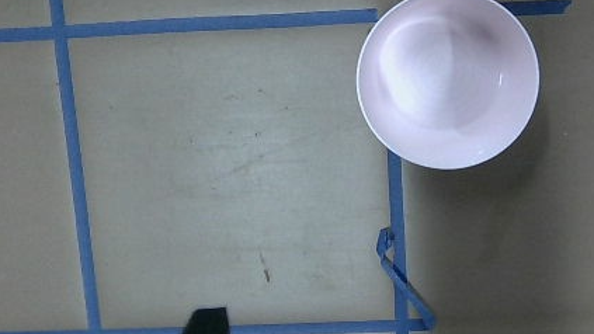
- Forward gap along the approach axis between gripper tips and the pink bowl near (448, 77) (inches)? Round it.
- roughly 12 inches
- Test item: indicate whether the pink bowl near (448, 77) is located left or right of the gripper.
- right
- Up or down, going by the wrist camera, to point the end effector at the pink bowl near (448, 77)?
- up
